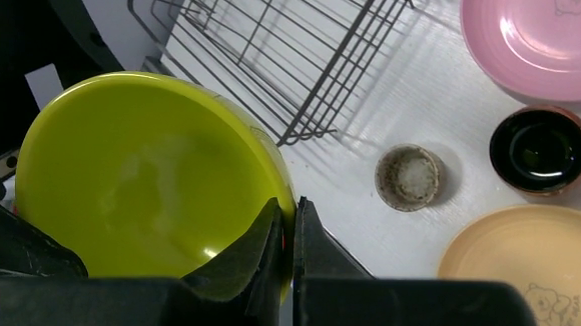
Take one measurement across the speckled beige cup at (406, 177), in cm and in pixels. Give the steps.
True span ≈ 7.5 cm
Edge pixels: (377, 163), (439, 193)
Apparent span = sqrt((439 - 377)^2 + (193 - 163)^2) = 69 px
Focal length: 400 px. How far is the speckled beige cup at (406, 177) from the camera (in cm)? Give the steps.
Distance = focal length * true span / apparent span = 400 * 7.5 / 69 = 43.5 cm
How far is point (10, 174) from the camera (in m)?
0.20
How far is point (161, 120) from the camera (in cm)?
16.6
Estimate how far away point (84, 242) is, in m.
0.17
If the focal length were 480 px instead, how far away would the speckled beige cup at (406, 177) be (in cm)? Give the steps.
Distance = focal length * true span / apparent span = 480 * 7.5 / 69 = 52.2 cm
